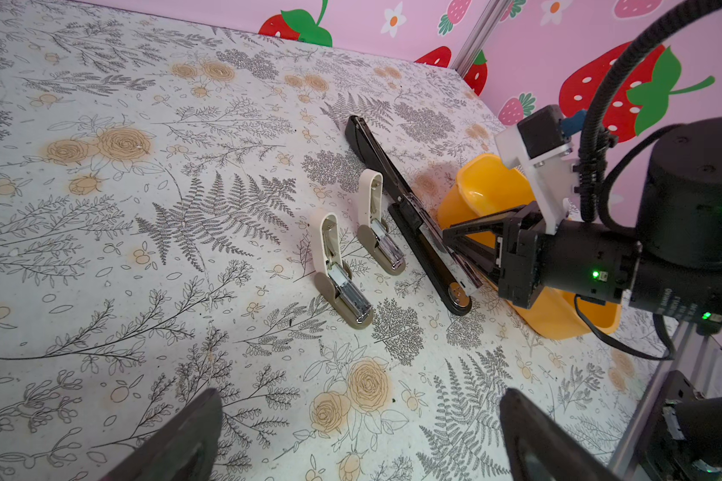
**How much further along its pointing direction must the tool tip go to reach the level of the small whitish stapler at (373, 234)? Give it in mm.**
roughly 221 millimetres

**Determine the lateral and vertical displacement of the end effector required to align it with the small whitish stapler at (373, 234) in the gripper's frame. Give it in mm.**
14 millimetres to the right, 49 millimetres down

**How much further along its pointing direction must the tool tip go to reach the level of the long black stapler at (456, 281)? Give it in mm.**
roughly 220 millimetres

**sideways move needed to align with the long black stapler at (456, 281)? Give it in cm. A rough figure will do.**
11 centimetres to the right

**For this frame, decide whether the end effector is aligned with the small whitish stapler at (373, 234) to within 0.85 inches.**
no

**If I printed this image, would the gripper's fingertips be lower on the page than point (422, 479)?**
no

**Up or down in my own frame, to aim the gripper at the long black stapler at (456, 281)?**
down

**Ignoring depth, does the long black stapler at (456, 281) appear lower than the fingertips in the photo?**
no

